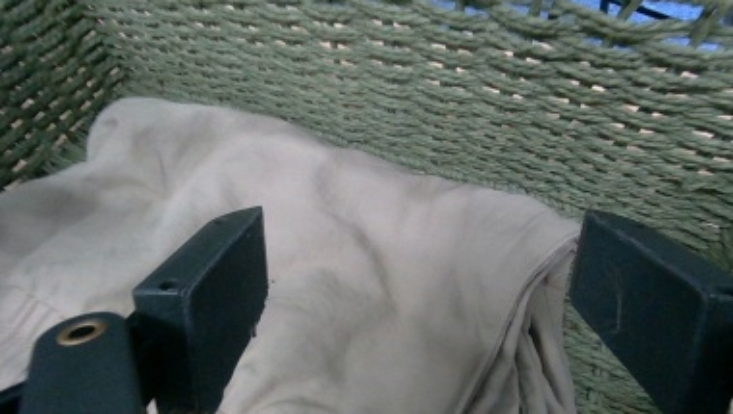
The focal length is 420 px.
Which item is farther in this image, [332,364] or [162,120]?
[162,120]

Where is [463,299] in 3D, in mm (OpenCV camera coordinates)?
(34, 32, 143)

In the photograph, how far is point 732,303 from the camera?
6.1 cm

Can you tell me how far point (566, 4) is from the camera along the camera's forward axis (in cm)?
13.5

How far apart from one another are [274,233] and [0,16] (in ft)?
0.639

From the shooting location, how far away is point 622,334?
0.266 feet

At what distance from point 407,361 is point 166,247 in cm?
11.2

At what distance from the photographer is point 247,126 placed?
0.769 feet

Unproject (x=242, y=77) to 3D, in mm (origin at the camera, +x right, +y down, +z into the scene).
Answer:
(-73, -76, 250)

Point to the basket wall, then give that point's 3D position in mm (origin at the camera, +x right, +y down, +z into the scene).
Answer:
(452, 79), at (37, -54, 178)

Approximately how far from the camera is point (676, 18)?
0.406 feet

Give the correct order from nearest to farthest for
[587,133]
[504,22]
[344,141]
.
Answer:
[504,22]
[587,133]
[344,141]

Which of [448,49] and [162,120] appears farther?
[162,120]

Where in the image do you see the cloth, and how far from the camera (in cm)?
(355, 224), 20.0 cm

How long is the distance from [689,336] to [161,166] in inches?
8.77

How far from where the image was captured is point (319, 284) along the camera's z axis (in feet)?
0.596

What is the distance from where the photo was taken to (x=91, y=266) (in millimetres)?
174

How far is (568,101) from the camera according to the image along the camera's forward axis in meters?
0.162

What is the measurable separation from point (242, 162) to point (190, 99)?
10.8 centimetres
